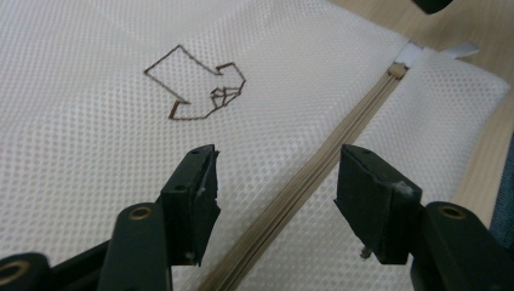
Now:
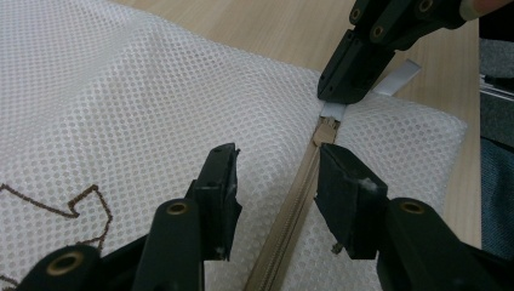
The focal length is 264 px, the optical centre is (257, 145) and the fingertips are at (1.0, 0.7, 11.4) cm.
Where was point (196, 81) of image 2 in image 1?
[301, 23]
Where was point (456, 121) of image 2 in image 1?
[502, 82]
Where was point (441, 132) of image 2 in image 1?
[489, 86]
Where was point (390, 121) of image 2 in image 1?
[450, 72]
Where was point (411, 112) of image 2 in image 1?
[467, 69]
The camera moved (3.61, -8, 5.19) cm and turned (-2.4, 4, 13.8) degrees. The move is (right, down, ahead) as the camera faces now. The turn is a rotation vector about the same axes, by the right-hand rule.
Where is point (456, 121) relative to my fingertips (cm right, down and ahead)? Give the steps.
Match in image 1: (502, 82)
Lens distortion: small
Corrected for the turn = (502, 82) rotated by (2.4, -4, -13.8) degrees = (451, 22)
Parallax in y = 22 - 121 = -99 px
Pixels from centre = 22 - 145 = -123 px
Depth = (focal length * move down - pixels from centre * move ahead) / parallax = (264 * (-8) - (-123) * 5.19) / (-99) = (-2112 - (-638.37)) / (-99) = -1473.63 / (-99) = 14.9 cm
Right of the camera ~ 11.4 cm
Down from the camera ~ -1.4 cm
Offset = (right, down, depth) - fingertips = (11.4, -1.4, 14.9) - (1.0, 0.7, 11.4) = (10.4, -2.1, 3.5) cm
Would the fingertips close on that exact spot? no
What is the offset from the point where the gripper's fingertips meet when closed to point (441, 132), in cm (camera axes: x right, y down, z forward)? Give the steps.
Match in image 1: (489, 86)
Lens distortion: small
Corrected for the turn = (489, 86) rotated by (2.4, -4, -13.8) degrees = (441, 28)
Parallax in y = 28 - 132 = -104 px
Pixels from centre = 28 - 145 = -117 px
Depth = (focal length * move down - pixels from centre * move ahead) / parallax = (264 * (-8) - (-117) * 5.19) / (-104) = (-2112 - (-607.23)) / (-104) = -1504.77 / (-104) = 14.5 cm
Right of the camera ~ 10.3 cm
Down from the camera ~ -0.7 cm
Offset = (right, down, depth) - fingertips = (10.3, -0.7, 14.5) - (1.0, 0.7, 11.4) = (9.3, -1.4, 3.1) cm
Would the fingertips close on that exact spot? no
